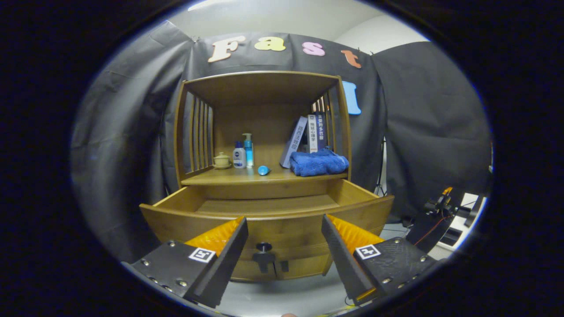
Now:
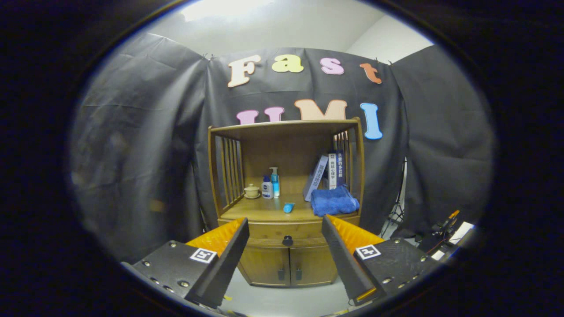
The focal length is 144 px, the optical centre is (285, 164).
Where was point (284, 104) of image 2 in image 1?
hidden
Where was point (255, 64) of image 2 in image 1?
[239, 43]
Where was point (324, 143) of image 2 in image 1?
[302, 110]
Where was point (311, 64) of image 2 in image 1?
[294, 45]
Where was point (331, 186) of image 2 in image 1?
[312, 150]
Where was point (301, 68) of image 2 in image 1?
[283, 47]
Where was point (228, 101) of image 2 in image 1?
[205, 74]
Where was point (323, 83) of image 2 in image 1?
[303, 61]
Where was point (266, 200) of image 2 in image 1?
[238, 170]
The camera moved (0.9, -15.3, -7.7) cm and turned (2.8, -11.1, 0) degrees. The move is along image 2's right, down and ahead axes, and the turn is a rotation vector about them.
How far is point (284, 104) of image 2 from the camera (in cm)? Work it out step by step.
Same point in image 1: hidden, so can't triangulate
Depth ≈ 87.0 cm
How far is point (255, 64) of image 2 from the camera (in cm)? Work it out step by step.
Same point in image 1: (239, 43)
Lens distortion: too large to triangulate
Depth ≈ 87.1 cm
